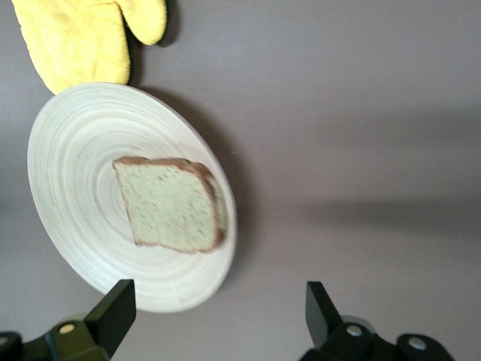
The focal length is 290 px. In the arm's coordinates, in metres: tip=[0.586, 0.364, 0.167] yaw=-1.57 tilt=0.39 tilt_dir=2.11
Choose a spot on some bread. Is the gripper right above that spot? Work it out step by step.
Bread: at (173, 195)
Where the gripper would land: (283, 190)
Offset right in the image ≈ -0.110 m
Offset up in the image ≈ -0.003 m
Image right, in the arm's axes = (cos(yaw), sin(yaw)) = (cos(-1.57), sin(-1.57)) = (0.001, -1.000)
Image up, in the arm's axes = (-sin(yaw), cos(yaw)) = (1.000, 0.001)
Move = offset right × image right + offset up × image up = -0.110 × (0.001, -1.000) + (-0.003) × (1.000, 0.001) = (-0.003, 0.110) m
Target = tip + move = (0.586, 0.364) + (-0.003, 0.110) = (0.583, 0.474) m
Length of the move = √((-0.003)² + 0.110²) = 0.110 m
Lined up (within 0.02 m)? 0.110 ≥ 0.02, so no
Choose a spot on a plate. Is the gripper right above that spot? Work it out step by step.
Plate: at (95, 123)
Where the gripper would land: (283, 190)
Offset right in the image ≈ -0.219 m
Offset up in the image ≈ 0.069 m
Image right, in the arm's axes = (cos(yaw), sin(yaw)) = (cos(-1.57), sin(-1.57)) = (0.001, -1.000)
Image up, in the arm's axes = (-sin(yaw), cos(yaw)) = (1.000, 0.001)
Move = offset right × image right + offset up × image up = -0.219 × (0.001, -1.000) + 0.069 × (1.000, 0.001) = (0.069, 0.219) m
Target = tip + move = (0.586, 0.364) + (0.069, 0.219) = (0.655, 0.583) m
Length of the move = √(0.069² + 0.219²) = 0.230 m
Lined up (within 0.02 m)? 0.230 ≥ 0.02, so no
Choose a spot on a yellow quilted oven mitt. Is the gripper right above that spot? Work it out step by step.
Yellow quilted oven mitt: at (76, 40)
Where the gripper would land: (283, 190)
Offset right in the image ≈ -0.220 m
Offset up in the image ≈ 0.157 m
Image right, in the arm's axes = (cos(yaw), sin(yaw)) = (cos(-1.57), sin(-1.57)) = (0.001, -1.000)
Image up, in the arm's axes = (-sin(yaw), cos(yaw)) = (1.000, 0.001)
Move = offset right × image right + offset up × image up = -0.220 × (0.001, -1.000) + 0.157 × (1.000, 0.001) = (0.157, 0.220) m
Target = tip + move = (0.586, 0.364) + (0.157, 0.220) = (0.743, 0.584) m
Length of the move = √(0.157² + 0.220²) = 0.270 m
Lined up (within 0.02 m)? 0.270 ≥ 0.02, so no
